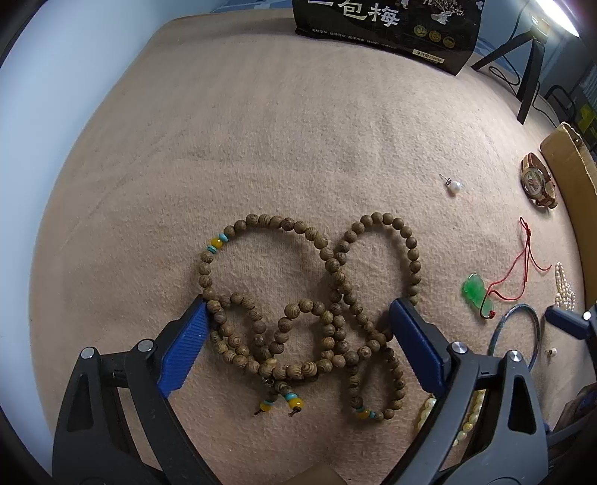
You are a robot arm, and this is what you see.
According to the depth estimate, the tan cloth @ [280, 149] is 13.9 cm from the camera.
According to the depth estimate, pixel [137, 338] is 9.8 cm from the camera.
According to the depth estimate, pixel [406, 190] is 13.2 cm from the camera.
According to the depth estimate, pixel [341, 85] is 16.7 cm from the camera.
